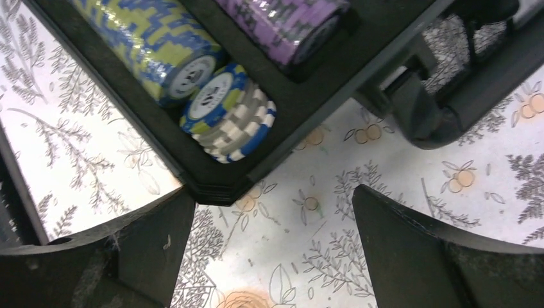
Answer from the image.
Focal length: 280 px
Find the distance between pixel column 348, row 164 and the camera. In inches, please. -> 6.8 inches
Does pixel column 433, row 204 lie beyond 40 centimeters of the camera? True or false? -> False
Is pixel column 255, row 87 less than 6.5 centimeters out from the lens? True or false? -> False
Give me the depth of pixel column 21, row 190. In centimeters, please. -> 19.3 centimeters
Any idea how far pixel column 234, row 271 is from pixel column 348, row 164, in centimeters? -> 10.0 centimeters
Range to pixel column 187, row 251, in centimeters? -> 18.2 centimeters
